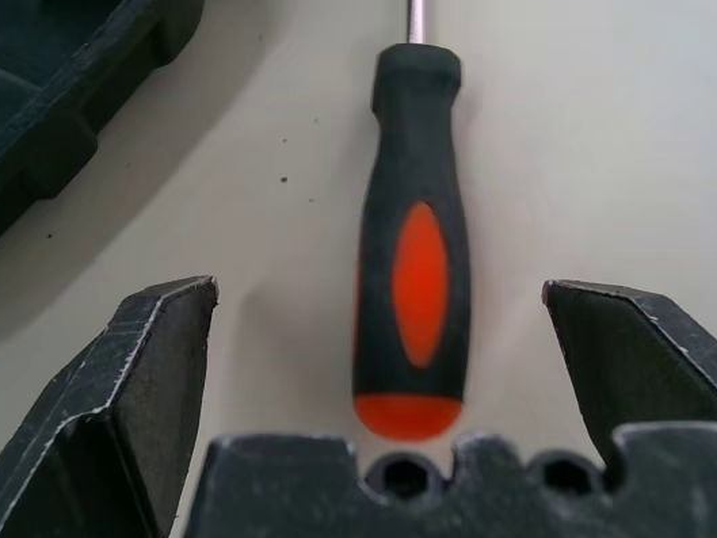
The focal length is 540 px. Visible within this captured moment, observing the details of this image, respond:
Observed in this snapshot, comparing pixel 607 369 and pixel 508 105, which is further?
pixel 508 105

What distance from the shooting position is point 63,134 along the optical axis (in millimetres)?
110

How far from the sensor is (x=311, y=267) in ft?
0.398

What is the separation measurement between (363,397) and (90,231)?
7.2 centimetres

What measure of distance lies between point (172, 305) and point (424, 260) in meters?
0.056

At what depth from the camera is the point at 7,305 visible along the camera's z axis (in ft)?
0.371

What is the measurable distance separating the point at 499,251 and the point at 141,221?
0.272ft

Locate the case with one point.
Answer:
(41, 79)

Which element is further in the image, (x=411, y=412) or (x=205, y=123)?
(x=205, y=123)

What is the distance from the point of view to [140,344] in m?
0.066

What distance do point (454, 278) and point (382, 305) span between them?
1.6 centimetres

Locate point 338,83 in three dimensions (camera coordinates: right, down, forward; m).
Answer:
(-0.005, -0.047, 0.137)

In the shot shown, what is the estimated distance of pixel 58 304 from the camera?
114mm

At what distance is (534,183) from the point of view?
0.435 ft

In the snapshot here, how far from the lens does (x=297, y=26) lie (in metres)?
0.141

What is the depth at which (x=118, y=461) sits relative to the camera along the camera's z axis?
0.195 ft

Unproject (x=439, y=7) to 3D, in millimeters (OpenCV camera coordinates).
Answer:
(22, -71, 147)

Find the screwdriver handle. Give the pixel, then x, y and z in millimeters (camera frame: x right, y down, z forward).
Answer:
(412, 262), at (11, -1, 114)
